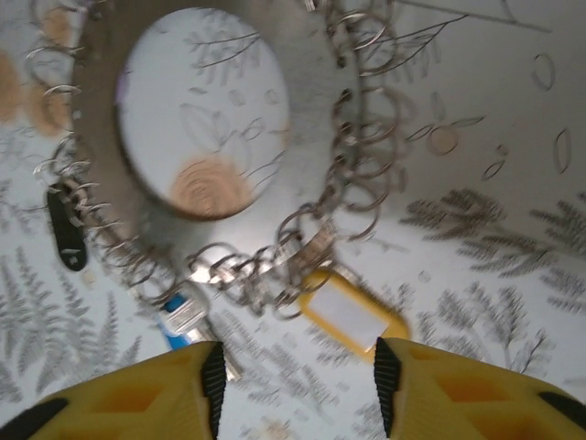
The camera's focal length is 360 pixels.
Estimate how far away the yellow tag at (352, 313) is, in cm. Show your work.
Real size ≈ 2.3 cm
Edges: (334, 338), (368, 293)
Size in pixels = sqrt((368 - 334)^2 + (338 - 293)^2) = 56 px
Depth = focal length * real size / size in pixels = 360 * 2.3 / 56 = 14.8 cm
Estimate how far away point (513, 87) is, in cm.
11.1
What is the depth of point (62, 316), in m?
0.21
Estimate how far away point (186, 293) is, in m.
0.17
